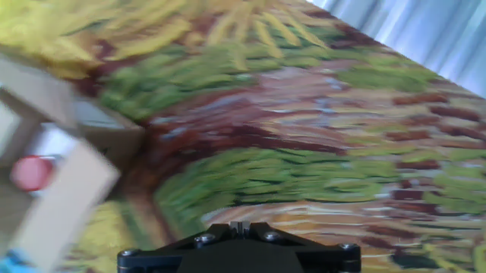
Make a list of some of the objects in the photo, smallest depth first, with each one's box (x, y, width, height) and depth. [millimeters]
- open cardboard box: [0, 54, 144, 219], 320 mm
- red round lid: [11, 155, 43, 37], 322 mm
- blue object: [307, 0, 179, 98], 382 mm

